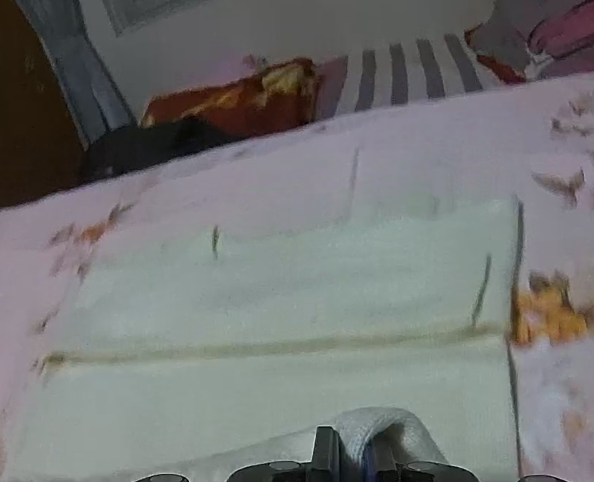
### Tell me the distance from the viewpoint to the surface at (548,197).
Roughly 42.1 cm from the viewpoint.

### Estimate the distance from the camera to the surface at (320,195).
Depth: 52.6 cm.

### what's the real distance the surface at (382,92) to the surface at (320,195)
My estimate is 107.8 cm.

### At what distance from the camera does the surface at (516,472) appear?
23.2 cm, roughly.

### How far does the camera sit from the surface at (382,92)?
I'd say 150.9 cm.

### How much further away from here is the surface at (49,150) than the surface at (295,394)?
The gap is 201.8 cm.

